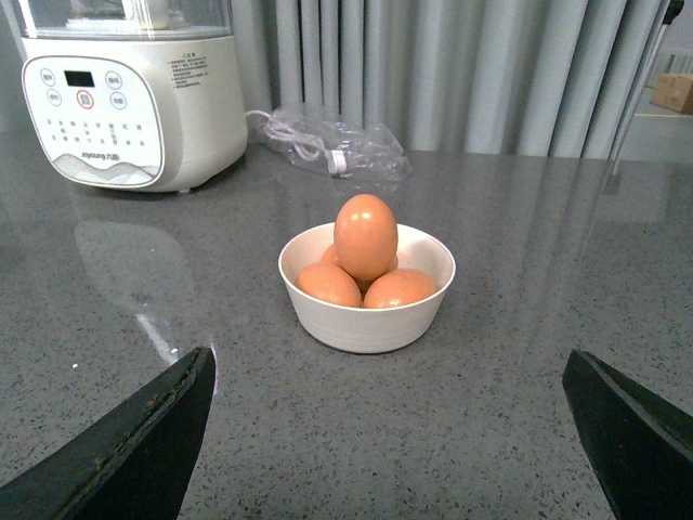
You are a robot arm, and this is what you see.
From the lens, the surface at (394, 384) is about 26cm away.
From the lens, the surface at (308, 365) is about 27cm away.
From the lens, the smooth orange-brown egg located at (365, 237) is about 27cm away.
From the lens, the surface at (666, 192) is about 54cm away.
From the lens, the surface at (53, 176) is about 56cm away.
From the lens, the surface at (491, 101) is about 65cm away.
